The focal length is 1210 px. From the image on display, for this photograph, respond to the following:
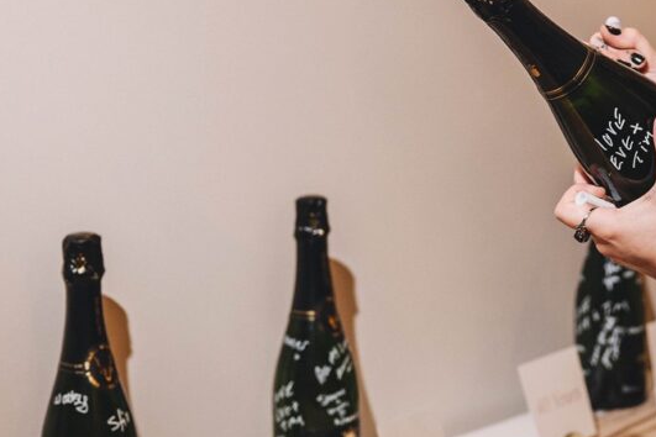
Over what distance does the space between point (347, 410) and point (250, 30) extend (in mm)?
424

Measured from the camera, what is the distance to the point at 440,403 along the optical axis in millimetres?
1540

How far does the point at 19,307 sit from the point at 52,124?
0.58 feet

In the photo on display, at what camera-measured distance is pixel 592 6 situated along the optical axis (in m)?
1.64

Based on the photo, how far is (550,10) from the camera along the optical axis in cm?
158

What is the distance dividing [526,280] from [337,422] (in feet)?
1.43

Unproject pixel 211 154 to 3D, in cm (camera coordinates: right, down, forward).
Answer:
(-12, -7, 127)

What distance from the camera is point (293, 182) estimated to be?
1343mm

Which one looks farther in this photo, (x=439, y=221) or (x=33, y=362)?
(x=439, y=221)

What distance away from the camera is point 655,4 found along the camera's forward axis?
173 centimetres

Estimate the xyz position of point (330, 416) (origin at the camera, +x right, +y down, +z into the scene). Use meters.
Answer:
(0.00, 0.21, 1.31)

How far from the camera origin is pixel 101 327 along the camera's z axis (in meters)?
1.15

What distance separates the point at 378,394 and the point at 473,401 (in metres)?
0.18

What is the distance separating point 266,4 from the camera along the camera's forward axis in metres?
1.29

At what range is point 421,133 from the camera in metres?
1.47

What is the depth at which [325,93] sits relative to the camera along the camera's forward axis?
1.36 metres

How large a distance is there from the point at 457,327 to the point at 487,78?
1.06ft

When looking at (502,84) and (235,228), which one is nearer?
(235,228)

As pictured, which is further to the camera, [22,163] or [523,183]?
[523,183]

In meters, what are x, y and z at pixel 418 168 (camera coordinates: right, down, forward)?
(0.11, -0.06, 1.47)
